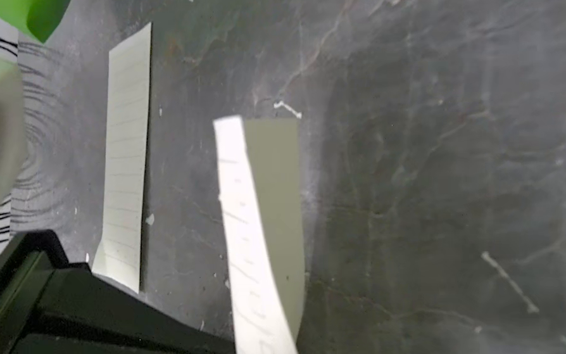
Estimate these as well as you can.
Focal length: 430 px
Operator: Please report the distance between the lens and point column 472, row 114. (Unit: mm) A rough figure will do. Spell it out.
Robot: One hundred millimetres.
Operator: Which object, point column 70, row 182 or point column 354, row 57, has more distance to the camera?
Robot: Point column 70, row 182.
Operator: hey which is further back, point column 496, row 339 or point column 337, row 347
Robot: Point column 337, row 347.
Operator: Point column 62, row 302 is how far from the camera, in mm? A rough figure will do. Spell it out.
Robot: One hundred thirty millimetres.
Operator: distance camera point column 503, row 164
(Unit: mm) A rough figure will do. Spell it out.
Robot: Ninety-three millimetres.
